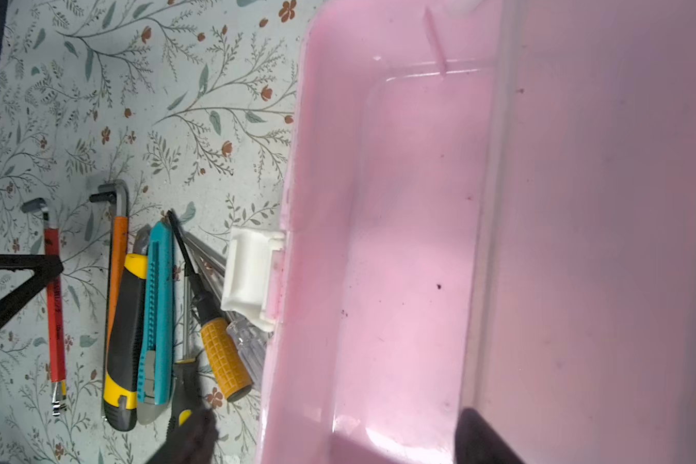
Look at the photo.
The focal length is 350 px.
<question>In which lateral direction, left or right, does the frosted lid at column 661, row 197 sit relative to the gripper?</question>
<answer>Right</answer>
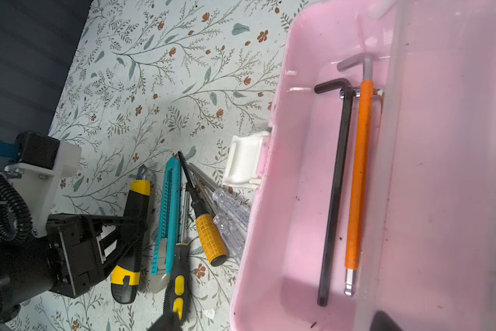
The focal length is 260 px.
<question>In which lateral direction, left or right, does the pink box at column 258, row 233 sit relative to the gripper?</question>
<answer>Left</answer>
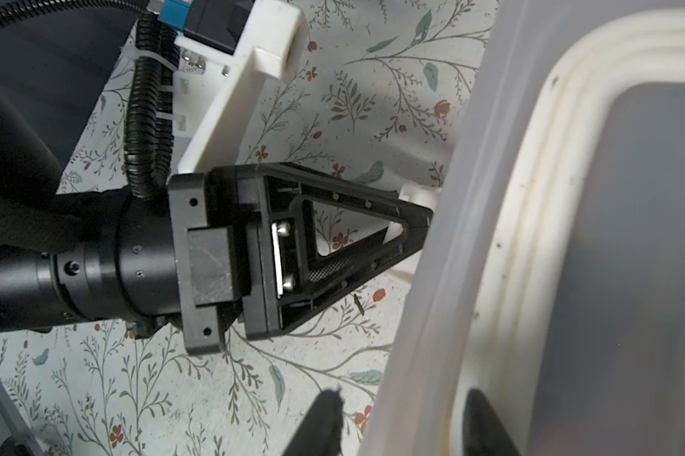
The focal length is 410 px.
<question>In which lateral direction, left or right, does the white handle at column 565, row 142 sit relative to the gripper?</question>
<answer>Right</answer>
